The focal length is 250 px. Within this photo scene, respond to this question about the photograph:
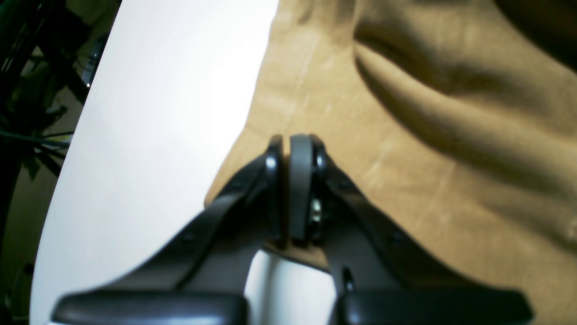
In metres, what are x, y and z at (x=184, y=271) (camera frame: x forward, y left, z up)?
(0.052, 0.023, -0.023)

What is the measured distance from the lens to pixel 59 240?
0.711 feet

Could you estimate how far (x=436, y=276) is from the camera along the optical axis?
52 millimetres

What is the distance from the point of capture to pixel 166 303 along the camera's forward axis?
39mm

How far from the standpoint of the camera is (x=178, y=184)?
154mm

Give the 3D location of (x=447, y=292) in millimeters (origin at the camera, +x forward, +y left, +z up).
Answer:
(42, -26, -22)

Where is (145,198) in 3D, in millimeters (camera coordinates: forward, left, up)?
(168, 102, -23)

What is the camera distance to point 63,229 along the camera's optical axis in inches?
8.59

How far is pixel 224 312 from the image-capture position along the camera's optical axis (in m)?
0.04

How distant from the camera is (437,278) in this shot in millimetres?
51

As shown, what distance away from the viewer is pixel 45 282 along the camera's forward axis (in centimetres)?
20.8

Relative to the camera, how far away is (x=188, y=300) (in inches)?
1.54
